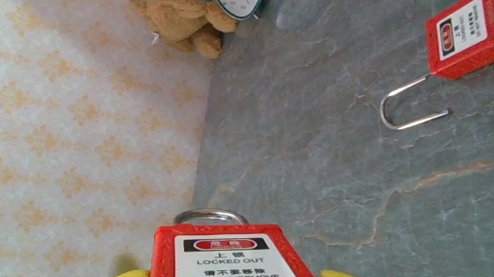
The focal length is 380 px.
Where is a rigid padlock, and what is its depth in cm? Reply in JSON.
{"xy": [475, 32], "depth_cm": 21.1}
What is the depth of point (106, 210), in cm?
74.7
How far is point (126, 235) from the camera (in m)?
0.763
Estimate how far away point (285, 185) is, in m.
0.418
